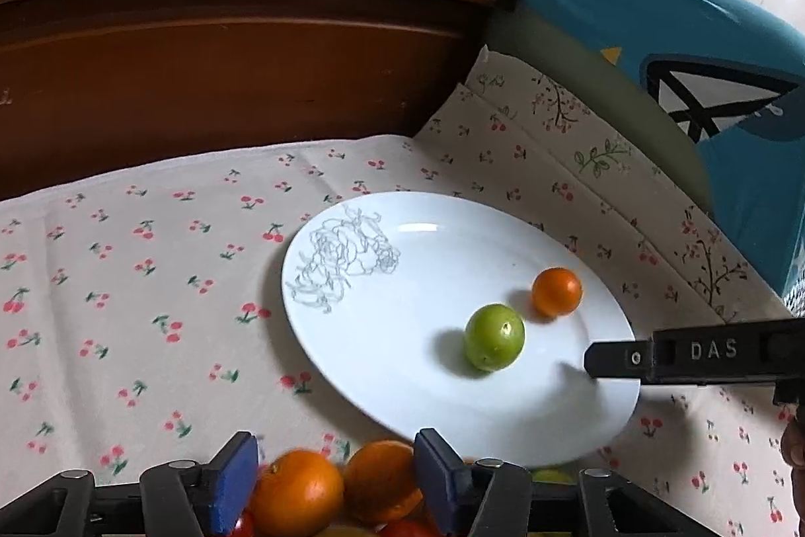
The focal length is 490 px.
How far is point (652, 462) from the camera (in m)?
0.21
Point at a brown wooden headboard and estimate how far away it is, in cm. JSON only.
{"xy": [178, 65], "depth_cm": 29.4}
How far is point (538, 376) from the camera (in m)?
0.24
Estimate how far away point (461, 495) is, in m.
0.10
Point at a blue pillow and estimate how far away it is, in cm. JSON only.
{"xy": [698, 65], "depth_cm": 22.0}
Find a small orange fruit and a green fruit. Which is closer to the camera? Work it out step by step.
Small orange fruit: at (555, 290), depth ≈ 25.7 cm
Green fruit: at (494, 336), depth ≈ 21.9 cm
Compare the depths: 21.9 < 25.7
Closer to the camera: green fruit
